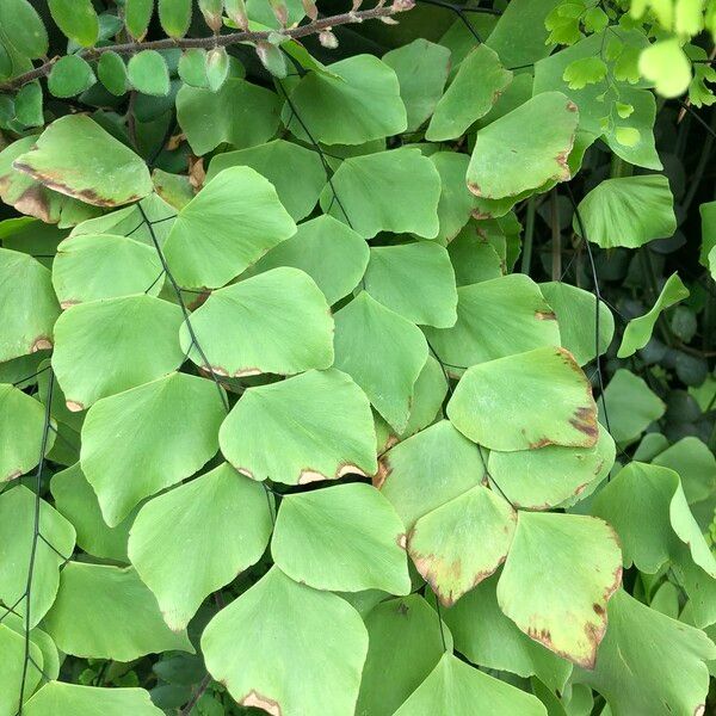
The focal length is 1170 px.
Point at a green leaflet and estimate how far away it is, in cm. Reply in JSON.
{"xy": [198, 539], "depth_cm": 42.3}
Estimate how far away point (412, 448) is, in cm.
45.6
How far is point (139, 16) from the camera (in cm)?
44.7
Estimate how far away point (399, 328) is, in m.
0.454
